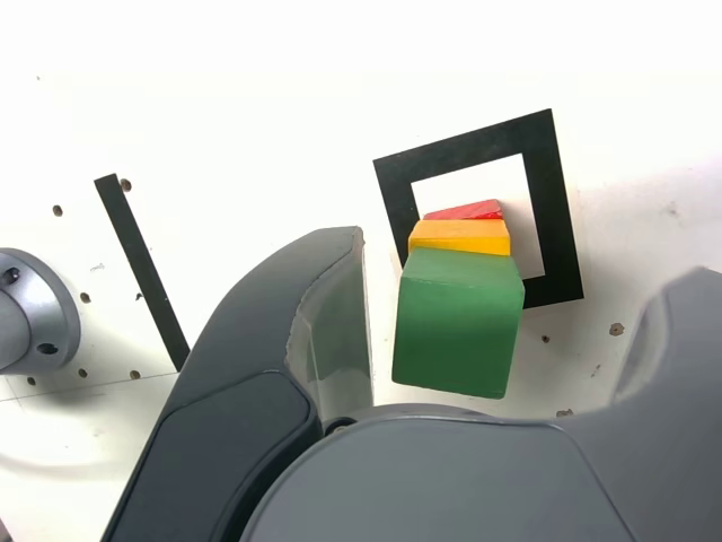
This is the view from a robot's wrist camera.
- Work out which of the red cube at (465, 210) and the yellow cube at (459, 237) is closer to the camera.
A. the red cube
B. the yellow cube
- B.
- What's the z-distance of the spot at (232, 158) from the camera?
A. 20 inches
B. 11 inches
- B.
- Compare the depth of the spot at (181, 320) and the spot at (710, 146). Which is farther?
A. the spot at (710, 146)
B. the spot at (181, 320)
- B.
- Is the spot at (138, 255) farther from the camera than the spot at (201, 70), or is it the other way around?
A. the spot at (138, 255)
B. the spot at (201, 70)
- A.
- In this picture, how far from the camera is the spot at (410, 132)?
A. 14 inches
B. 21 inches
C. 10 inches
D. 32 inches
- C.
- I want to know how far the spot at (151, 316) is from the camera.
A. 22 inches
B. 13 inches
- B.
- How distant is the spot at (232, 158) from the red cube at (465, 210)?
A. 26 inches
B. 6 inches
C. 12 inches
- B.
- How far apart are the spot at (181, 320) and the yellow cube at (459, 237) in real space, point to point?
A. 4 inches
B. 9 inches
- B.
